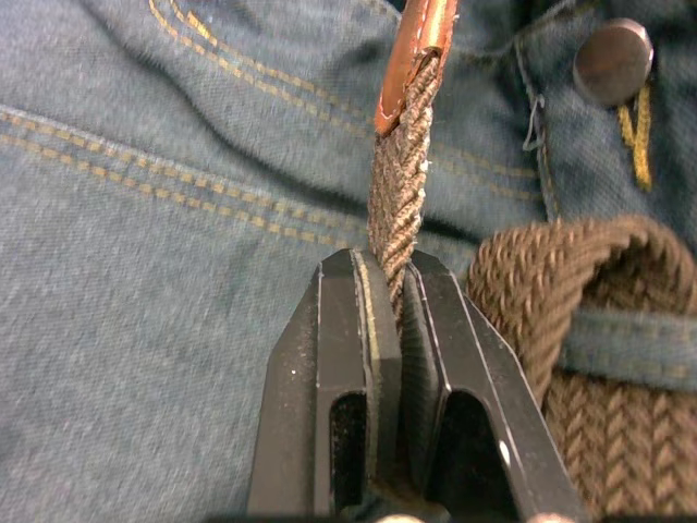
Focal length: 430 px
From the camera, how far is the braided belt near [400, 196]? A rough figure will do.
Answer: The depth is 7 cm.
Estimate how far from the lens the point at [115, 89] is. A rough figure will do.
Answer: Somewhere near 13 cm.
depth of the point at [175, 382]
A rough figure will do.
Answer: 10 cm.
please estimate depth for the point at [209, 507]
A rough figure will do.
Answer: Close to 9 cm.
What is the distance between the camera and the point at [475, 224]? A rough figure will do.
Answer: Close to 11 cm.
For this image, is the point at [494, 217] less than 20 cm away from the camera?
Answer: yes
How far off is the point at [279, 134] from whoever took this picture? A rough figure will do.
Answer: About 12 cm from the camera.
